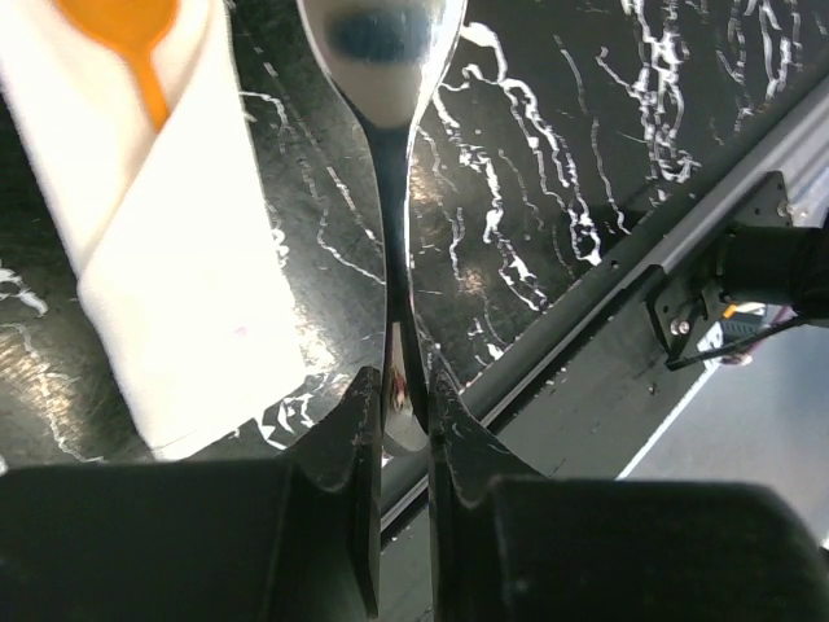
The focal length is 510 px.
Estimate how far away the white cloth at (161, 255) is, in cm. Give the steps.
Real size ≈ 15.9 cm
Edge pixels: (115, 55), (205, 445)
Apparent size = sqrt((205 - 115)^2 + (445 - 55)^2) = 400 px
Depth = focal length * real size / apparent size = 510 * 15.9 / 400 = 20.3 cm
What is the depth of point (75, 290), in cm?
21.3
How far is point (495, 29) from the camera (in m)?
0.29
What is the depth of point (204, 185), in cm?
20.5
